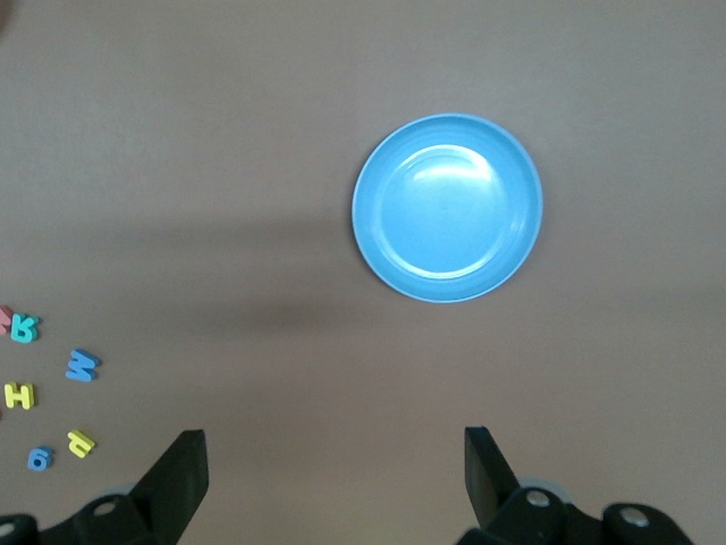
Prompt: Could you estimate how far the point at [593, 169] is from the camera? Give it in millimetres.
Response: 465 millimetres

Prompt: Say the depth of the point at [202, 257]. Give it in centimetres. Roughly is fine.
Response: 50 centimetres

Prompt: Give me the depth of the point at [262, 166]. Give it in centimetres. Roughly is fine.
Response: 48 centimetres

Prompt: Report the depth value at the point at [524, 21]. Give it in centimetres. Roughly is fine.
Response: 44 centimetres

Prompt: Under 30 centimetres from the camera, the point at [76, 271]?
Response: no

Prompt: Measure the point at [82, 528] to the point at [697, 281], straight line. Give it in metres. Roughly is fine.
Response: 0.59 metres

